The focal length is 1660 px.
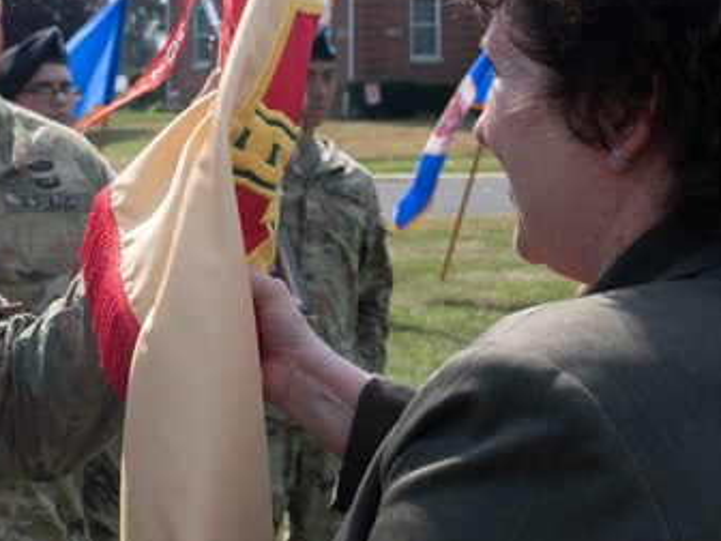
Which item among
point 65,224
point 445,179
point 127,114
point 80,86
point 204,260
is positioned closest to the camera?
point 204,260

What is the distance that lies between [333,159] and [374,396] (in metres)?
4.55

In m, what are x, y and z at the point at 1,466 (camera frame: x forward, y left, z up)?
(2.73, 0.60, -0.33)

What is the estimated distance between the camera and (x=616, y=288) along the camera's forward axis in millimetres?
1747

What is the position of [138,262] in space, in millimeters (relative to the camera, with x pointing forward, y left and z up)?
(2437, 329, 11)

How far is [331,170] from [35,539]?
300 cm

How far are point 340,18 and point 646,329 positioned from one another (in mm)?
46417

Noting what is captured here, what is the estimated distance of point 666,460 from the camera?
4.94 feet

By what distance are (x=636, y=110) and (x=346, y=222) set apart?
4970 mm

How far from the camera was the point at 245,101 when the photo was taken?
8.14ft

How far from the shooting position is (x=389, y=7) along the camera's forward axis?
4830 cm

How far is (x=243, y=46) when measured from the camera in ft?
8.19

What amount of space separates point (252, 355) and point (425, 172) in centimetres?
1144

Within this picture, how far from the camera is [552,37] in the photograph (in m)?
1.79

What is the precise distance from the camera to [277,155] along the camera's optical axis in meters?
2.52

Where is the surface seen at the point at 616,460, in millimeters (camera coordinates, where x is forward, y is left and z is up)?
(1495, -228, -170)

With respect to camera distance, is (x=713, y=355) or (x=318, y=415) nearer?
(x=713, y=355)

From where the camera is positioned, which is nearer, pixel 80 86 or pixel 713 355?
pixel 713 355

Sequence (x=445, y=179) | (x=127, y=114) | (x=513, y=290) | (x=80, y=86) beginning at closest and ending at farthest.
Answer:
(x=80, y=86)
(x=513, y=290)
(x=445, y=179)
(x=127, y=114)

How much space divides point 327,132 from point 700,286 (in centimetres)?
3567

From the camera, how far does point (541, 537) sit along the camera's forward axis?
4.91ft

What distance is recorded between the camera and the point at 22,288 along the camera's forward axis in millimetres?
4290

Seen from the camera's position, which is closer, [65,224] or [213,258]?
[213,258]
